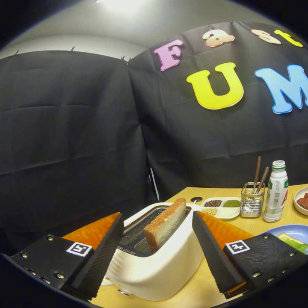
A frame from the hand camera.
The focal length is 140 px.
I want to know how far the upright bread slice at (165, 224) is from the camera.
a) 38mm b) 19mm c) 76mm d) 153mm
Answer:
d
Is the distance from the camera to the spot at (151, 75) greater than the distance to the spot at (232, 92)?
a) Yes b) No
Answer:
a
How far is the upright bread slice at (165, 224) to the spot at (232, 92)?
a) 1288mm b) 460mm c) 770mm
Answer:
c
Let me know the depth of the spot at (69, 80).
a) 1701mm b) 2619mm c) 718mm d) 1105mm
Answer:
c
Estimate depth: the spot at (119, 190).
a) 6873mm b) 1721mm c) 3439mm d) 861mm
Answer:
d
Out of the spot at (57, 154) and the spot at (109, 131), which is closer in?
a) the spot at (57, 154) b) the spot at (109, 131)
Answer:
a
